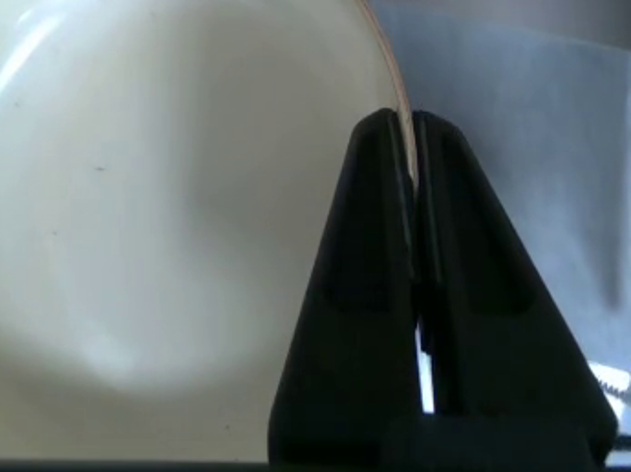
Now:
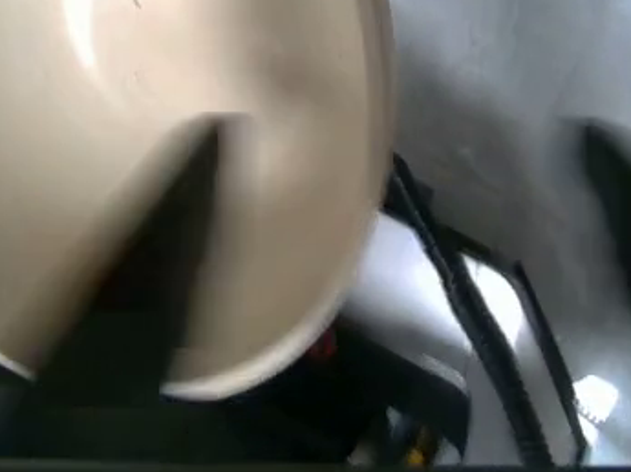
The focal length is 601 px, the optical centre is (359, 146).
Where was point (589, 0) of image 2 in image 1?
[445, 36]
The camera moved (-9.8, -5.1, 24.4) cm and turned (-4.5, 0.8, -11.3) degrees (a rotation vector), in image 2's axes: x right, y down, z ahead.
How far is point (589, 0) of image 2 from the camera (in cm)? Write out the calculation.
In image 1: (445, 36)
Lens distortion: small
With the camera's turn undone = (445, 36) rotated by (4.5, -0.8, 11.3) degrees = (463, 6)
Disparity in x = 463 - 589 = -126 px
Pixels from centre = 463 - 359 = 104 px
Depth = (focal length × move right - pixels from centre × move ahead) / disparity = (601 × (-9.8) - 104 × 24.4) / (-126) = (-5889.8 - 2537.6) / (-126) = -8427.4 / (-126) = 66.9 cm
